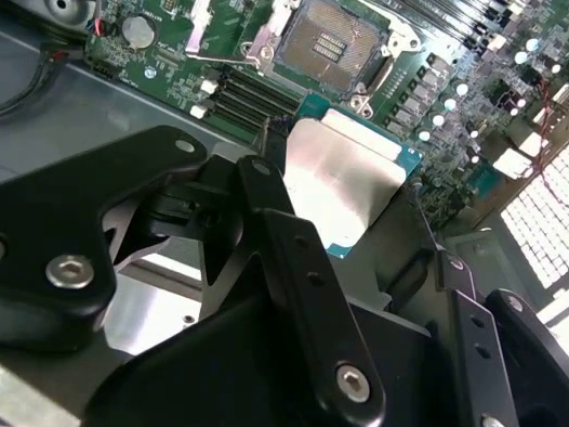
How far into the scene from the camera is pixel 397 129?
303mm

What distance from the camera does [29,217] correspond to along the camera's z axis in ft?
0.227

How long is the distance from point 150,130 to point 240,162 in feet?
0.077

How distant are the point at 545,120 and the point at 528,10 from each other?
0.070m

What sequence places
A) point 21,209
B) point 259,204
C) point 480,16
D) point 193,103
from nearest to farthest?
point 21,209
point 259,204
point 480,16
point 193,103

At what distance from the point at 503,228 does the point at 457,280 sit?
21.8 cm

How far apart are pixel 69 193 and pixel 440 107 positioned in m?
0.276

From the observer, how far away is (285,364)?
2.71 inches

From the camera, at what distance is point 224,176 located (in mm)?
113

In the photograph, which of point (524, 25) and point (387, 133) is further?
point (524, 25)

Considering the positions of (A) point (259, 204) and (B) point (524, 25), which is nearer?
(A) point (259, 204)

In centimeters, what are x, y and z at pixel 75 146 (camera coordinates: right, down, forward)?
(-11.3, -3.6, 23.4)

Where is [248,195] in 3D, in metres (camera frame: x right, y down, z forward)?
(-0.008, -0.004, 0.099)

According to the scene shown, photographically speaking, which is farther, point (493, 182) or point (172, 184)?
point (493, 182)

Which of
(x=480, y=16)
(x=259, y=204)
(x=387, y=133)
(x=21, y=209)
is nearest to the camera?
(x=21, y=209)

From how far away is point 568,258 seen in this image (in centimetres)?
24.0

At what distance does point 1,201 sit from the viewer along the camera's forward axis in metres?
0.070

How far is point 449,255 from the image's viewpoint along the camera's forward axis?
0.402 ft

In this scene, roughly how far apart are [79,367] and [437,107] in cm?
29.0

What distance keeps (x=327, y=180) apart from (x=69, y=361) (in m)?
0.101

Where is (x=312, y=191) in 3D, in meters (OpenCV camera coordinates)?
(0.010, -0.008, 0.149)

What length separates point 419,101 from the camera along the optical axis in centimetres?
29.3

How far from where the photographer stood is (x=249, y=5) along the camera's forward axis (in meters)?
0.265
